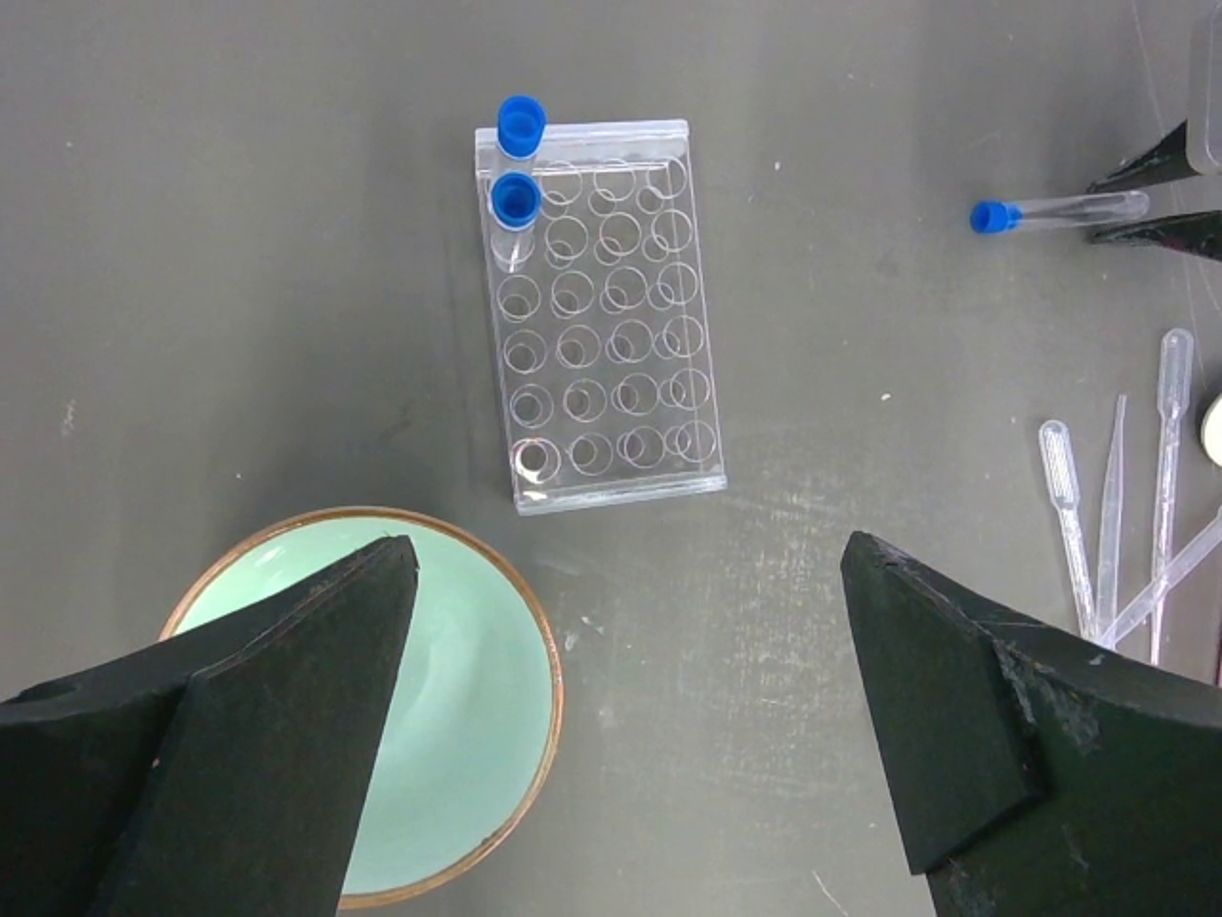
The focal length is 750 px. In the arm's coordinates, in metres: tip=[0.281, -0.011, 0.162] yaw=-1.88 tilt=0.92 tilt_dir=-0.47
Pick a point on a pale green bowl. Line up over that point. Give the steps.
Pale green bowl: at (472, 721)
Going straight down, the gripper lands at: (556, 520)
Error right in the picture ≈ -0.032 m
Error up in the picture ≈ -0.069 m
Picture right, in the arm's axes = (cos(yaw), sin(yaw)) = (cos(-1.88), sin(-1.88)) = (-0.304, -0.953)
Picture up, in the arm's axes = (-sin(yaw), cos(yaw)) = (0.953, -0.304)
Move = error right × picture right + error up × picture up = -0.032 × (-0.304, -0.953) + (-0.069) × (0.953, -0.304) = (-0.056, 0.051) m
Target = tip + move = (0.281, -0.011) + (-0.056, 0.051) = (0.225, 0.040) m
Distance to move = √((-0.056)² + 0.051²) = 0.076 m
Lined up already (within 0.02 m)? 0.076 ≥ 0.02, so no
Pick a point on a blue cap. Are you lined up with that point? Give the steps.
Blue cap: at (520, 119)
Going straight down, the gripper lands at: (556, 520)
Error right in the picture ≈ -0.018 m
Error up in the picture ≈ 0.114 m
Picture right, in the arm's axes = (cos(yaw), sin(yaw)) = (cos(-1.88), sin(-1.88)) = (-0.304, -0.953)
Picture up, in the arm's axes = (-sin(yaw), cos(yaw)) = (0.953, -0.304)
Move = error right × picture right + error up × picture up = -0.018 × (-0.304, -0.953) + 0.114 × (0.953, -0.304) = (0.114, -0.018) m
Target = tip + move = (0.281, -0.011) + (0.114, -0.018) = (0.395, -0.029) m
Distance to move = √(0.114² + (-0.018)²) = 0.115 m
Lined up (within 0.02 m)? 0.115 ≥ 0.02, so no
